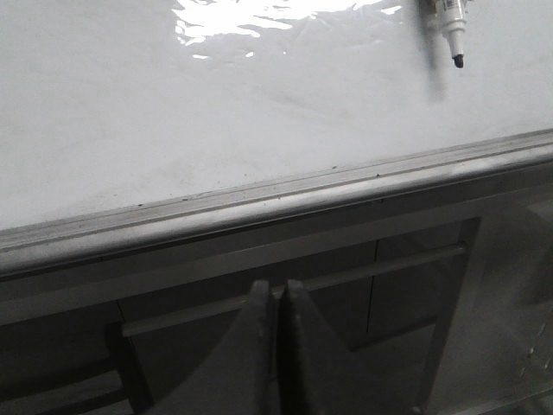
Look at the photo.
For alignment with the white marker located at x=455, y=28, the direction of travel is right.
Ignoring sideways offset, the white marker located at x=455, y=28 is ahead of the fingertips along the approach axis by 18.6 cm.
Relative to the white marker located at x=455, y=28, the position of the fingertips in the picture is lower.
